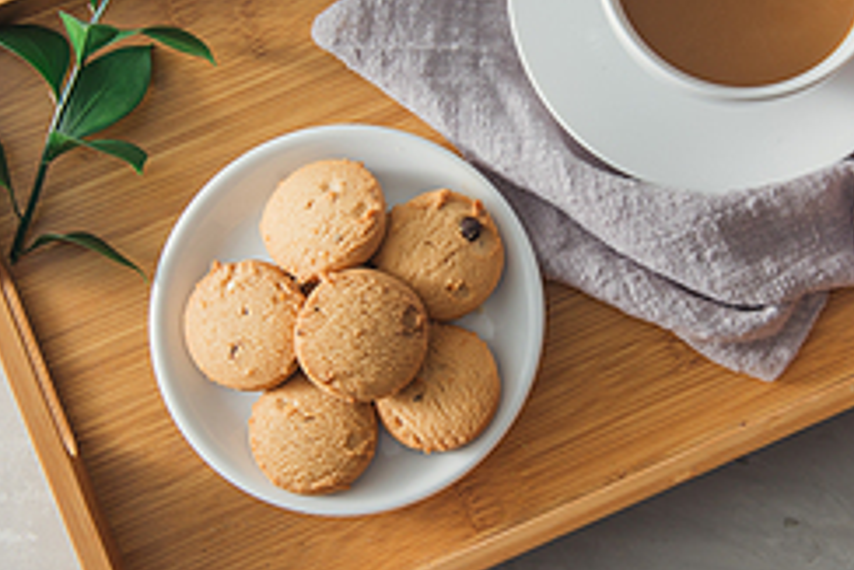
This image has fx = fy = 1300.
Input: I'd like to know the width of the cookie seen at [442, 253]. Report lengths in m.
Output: A grasp on the cookie seen at [442, 253] requires a jaw opening of about 0.045 metres.
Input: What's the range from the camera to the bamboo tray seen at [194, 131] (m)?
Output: The bamboo tray seen at [194, 131] lies at roughly 0.501 metres from the camera.
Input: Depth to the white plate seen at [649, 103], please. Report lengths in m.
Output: Relative to the camera, the white plate seen at [649, 103] sits at a depth of 0.472 metres.
